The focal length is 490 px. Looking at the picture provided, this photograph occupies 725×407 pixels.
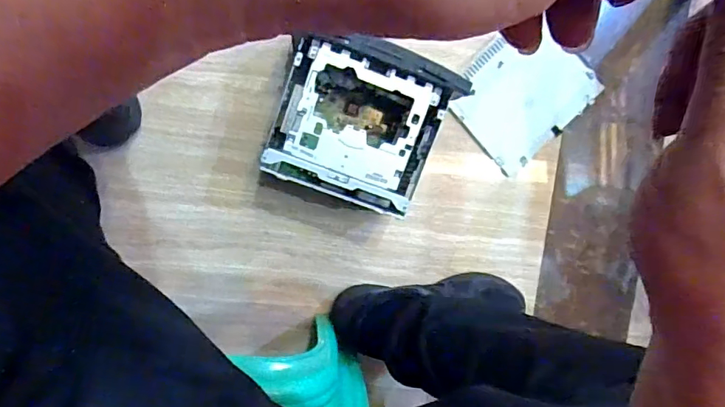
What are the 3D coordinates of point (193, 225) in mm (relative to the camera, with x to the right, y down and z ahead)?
(-228, 29, 632)

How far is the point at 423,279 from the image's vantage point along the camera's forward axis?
69.7 cm

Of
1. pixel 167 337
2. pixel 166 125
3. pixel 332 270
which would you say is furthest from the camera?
pixel 332 270

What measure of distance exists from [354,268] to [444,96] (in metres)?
0.26

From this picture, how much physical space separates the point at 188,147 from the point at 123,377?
41.1 cm

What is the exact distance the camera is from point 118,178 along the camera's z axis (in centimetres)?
59.7

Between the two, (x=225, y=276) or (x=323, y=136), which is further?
(x=225, y=276)

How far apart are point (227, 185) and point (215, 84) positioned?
0.13 meters

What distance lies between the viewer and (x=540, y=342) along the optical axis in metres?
0.44

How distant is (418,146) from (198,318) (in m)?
0.36

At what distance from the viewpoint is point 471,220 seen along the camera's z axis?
72.0cm

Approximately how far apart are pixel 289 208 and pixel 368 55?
224 mm

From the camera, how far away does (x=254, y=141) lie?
648 mm

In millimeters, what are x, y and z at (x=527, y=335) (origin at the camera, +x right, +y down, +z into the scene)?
(149, 121, 453)

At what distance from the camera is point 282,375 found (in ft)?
1.57

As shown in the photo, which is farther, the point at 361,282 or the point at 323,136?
the point at 361,282

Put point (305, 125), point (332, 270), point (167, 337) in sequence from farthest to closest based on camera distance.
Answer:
1. point (332, 270)
2. point (305, 125)
3. point (167, 337)

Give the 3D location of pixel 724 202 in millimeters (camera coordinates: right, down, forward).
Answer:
(93, 0, 137)

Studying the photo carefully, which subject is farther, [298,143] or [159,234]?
[159,234]

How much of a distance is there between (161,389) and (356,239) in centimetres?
41.3

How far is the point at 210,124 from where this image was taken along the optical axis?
2.062ft

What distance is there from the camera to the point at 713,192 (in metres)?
0.14

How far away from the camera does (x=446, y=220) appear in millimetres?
704
